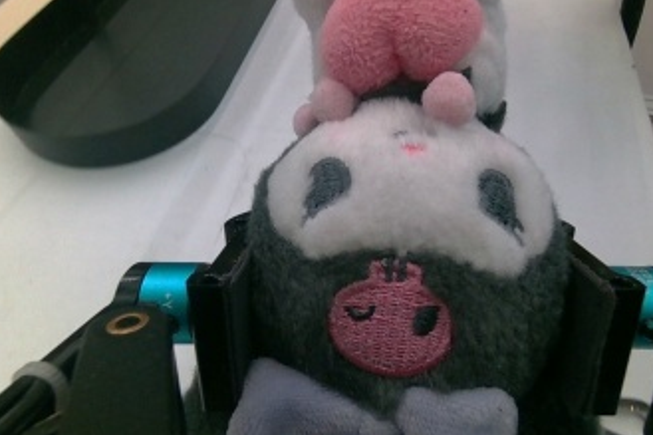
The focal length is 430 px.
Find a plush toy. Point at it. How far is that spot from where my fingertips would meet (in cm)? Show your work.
Where the fingertips would meet: at (388, 246), depth ≈ 11.4 cm
Plush toy: at (405, 34), depth ≈ 6.7 cm
Forward = object depth - fingertip depth = 6.7 - 11.4 = -4.7 cm
Right of the fingertips ≈ -0.1 cm
Down from the fingertips ≈ -3.6 cm
Straight-line distance = √(forward² + right² + down²) = √((-4.7)² + (-0.1)² + (-3.6)²) = 5.9 cm
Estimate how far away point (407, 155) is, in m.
0.062
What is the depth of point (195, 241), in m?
0.247
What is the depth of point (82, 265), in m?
0.240
